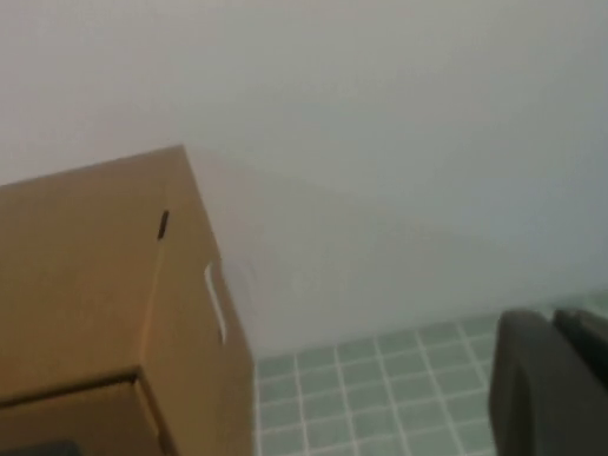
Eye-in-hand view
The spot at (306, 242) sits 0.72 m from the camera.
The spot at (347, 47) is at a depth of 0.61 m.
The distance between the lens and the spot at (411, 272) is 0.75 m.
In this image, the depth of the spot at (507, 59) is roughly 0.63 m.
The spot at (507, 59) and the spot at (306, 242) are 0.25 m apart.
